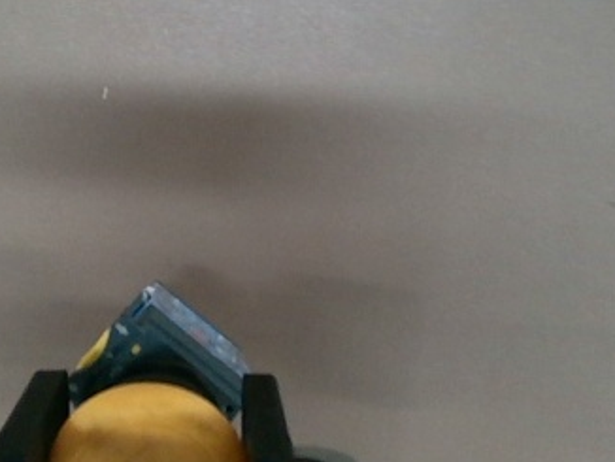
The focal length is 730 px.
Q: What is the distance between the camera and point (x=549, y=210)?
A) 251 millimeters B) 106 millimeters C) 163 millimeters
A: A)
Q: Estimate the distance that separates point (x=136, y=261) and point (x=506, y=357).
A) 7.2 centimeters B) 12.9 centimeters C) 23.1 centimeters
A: B)
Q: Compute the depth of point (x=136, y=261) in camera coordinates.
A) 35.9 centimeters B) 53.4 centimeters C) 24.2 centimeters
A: C)
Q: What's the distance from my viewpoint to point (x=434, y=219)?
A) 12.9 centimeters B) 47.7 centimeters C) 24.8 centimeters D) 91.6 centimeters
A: C)
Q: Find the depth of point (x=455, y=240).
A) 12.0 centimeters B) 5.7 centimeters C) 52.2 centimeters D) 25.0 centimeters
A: D)
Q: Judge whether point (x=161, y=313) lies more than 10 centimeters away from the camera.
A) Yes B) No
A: A)
